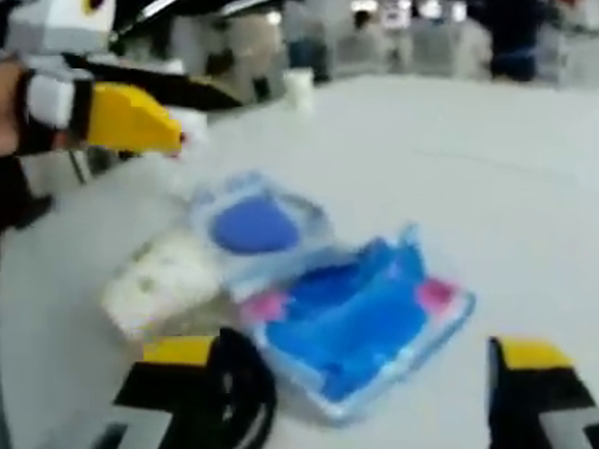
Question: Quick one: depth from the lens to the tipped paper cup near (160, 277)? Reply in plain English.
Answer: The z-distance from the camera to the tipped paper cup near (160, 277) is 8.3 inches.

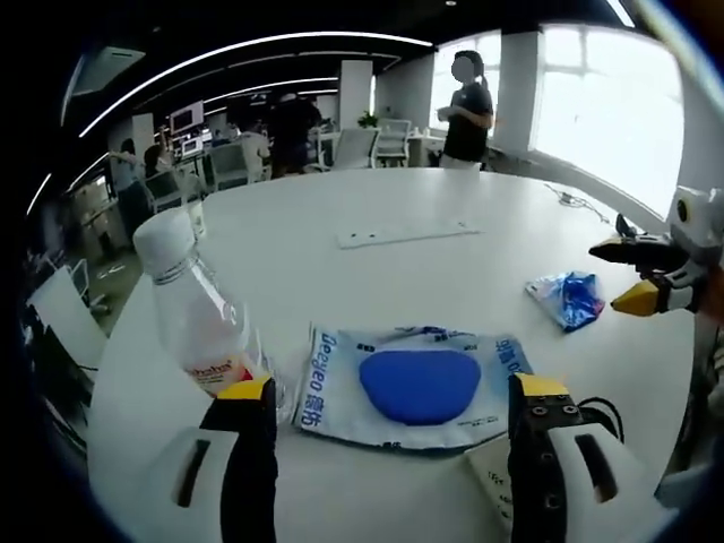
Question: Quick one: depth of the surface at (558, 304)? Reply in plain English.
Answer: The z-distance from the camera to the surface at (558, 304) is 10.2 inches.

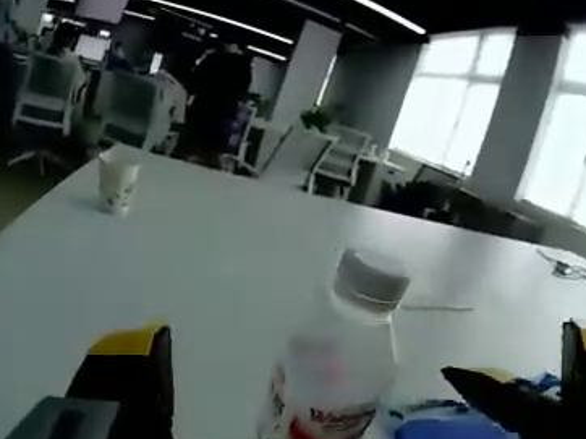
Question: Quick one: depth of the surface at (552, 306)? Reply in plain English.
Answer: The z-distance from the camera to the surface at (552, 306) is 24.4 inches.

